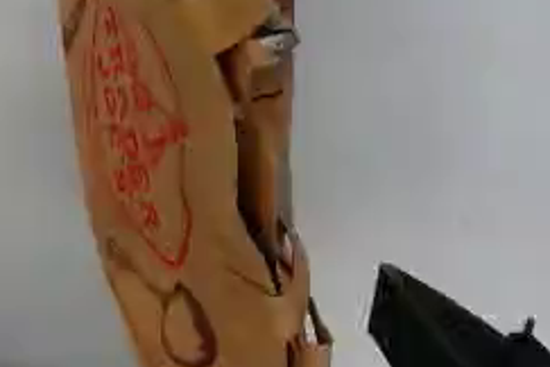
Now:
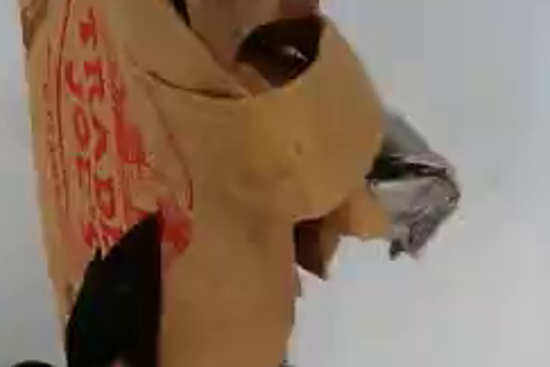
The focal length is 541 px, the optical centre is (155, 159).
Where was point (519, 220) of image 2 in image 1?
[483, 268]
